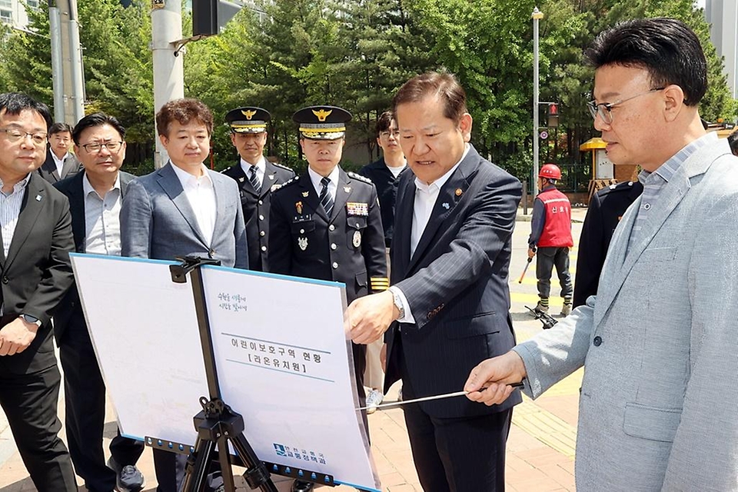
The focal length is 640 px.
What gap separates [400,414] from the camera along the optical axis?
4.64 m

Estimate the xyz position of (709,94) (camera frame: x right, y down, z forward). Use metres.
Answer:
(14.46, -6.44, 27.17)

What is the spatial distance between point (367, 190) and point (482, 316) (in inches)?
79.6

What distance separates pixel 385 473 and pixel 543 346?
2078 millimetres

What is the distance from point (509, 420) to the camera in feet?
8.29

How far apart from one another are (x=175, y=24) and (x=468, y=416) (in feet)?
18.9

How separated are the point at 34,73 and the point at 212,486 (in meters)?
31.7

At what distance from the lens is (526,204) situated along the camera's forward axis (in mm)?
20672

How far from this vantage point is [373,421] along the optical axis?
4512 millimetres

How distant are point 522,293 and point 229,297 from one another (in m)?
8.25

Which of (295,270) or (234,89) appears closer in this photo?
(295,270)

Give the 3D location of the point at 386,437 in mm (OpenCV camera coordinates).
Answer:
(114, 1259, 4207)

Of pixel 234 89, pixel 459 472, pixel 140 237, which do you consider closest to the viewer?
pixel 459 472

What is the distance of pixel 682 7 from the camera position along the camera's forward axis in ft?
89.9

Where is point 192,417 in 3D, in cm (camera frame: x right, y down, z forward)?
(-47, 46, 172)

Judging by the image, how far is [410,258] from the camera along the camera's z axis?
2.57m

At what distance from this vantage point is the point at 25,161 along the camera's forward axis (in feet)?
9.72

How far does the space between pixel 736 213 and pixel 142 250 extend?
8.43 ft

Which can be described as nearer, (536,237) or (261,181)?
(261,181)

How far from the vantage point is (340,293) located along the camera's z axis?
4.45 feet

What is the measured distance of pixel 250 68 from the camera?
2977 cm

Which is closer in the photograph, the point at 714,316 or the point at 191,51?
the point at 714,316

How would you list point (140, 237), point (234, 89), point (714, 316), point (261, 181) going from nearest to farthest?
point (714, 316) < point (140, 237) < point (261, 181) < point (234, 89)
